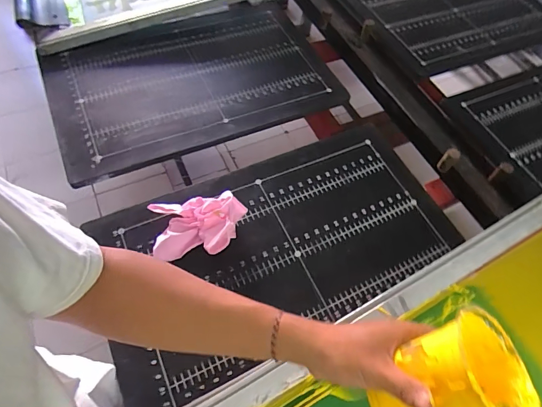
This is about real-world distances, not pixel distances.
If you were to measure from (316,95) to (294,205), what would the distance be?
0.27 meters

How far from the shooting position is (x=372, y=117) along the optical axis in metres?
0.94

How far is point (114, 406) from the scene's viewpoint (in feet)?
1.69

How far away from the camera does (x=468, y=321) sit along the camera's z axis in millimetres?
332

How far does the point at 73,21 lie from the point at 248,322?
0.86 m

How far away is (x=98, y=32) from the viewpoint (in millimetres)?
862

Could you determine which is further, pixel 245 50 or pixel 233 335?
pixel 245 50

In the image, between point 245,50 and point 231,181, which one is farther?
point 245,50

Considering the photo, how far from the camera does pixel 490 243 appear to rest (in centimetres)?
49.6

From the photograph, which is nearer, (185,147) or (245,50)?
(185,147)

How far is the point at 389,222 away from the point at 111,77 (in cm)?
65.5

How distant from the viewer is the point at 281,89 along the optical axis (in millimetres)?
836

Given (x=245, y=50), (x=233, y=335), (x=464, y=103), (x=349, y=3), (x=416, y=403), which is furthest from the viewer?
(x=349, y=3)

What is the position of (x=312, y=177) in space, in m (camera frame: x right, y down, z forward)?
(0.079, -0.050, 0.709)

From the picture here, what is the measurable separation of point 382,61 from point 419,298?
0.59m

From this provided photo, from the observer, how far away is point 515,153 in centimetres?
74.2

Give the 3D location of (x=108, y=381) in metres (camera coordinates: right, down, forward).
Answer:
(-0.214, 0.234, 0.522)

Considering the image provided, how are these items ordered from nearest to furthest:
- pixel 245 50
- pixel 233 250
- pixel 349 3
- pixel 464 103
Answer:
pixel 233 250 < pixel 464 103 < pixel 245 50 < pixel 349 3

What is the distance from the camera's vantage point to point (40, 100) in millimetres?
2008

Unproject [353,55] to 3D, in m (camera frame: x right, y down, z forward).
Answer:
(0.198, -0.355, 0.881)

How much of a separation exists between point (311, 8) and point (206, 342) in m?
0.97

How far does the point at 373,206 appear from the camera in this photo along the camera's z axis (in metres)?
0.68

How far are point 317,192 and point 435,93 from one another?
0.42 meters
